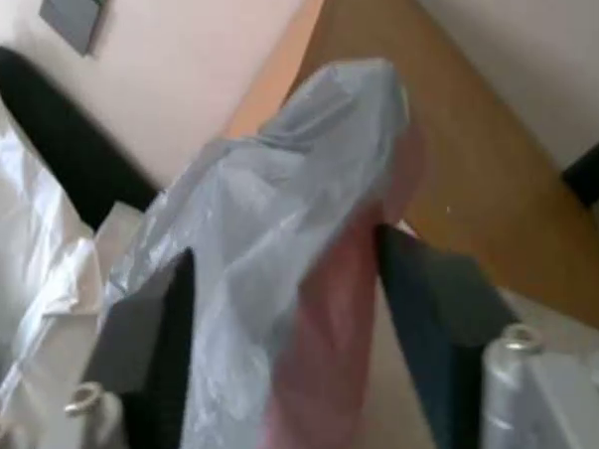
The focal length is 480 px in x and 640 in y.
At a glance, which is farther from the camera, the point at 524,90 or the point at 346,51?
the point at 524,90

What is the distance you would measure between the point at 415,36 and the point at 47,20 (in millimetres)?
591

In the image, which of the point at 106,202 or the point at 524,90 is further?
the point at 106,202

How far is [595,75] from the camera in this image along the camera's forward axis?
0.652 meters

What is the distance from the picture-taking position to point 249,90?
744 mm

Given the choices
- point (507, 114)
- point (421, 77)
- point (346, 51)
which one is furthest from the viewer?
point (507, 114)

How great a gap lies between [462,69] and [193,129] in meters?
0.430

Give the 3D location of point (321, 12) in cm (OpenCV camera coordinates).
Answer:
(1.9, -14.3, 43.5)

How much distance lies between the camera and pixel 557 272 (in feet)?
1.785

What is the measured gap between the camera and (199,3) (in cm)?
70.2

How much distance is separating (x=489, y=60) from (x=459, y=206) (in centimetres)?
28.7

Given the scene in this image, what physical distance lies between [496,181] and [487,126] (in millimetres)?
80

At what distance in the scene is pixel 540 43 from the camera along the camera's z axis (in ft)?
2.107

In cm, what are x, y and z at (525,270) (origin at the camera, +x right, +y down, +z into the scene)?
(21.7, 3.3, 48.8)

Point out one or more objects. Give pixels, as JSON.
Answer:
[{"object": "pink-edged bag", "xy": [276, 237]}]

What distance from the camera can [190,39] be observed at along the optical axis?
73.4cm

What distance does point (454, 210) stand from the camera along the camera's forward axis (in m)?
0.441

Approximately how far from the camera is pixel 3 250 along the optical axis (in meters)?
0.715
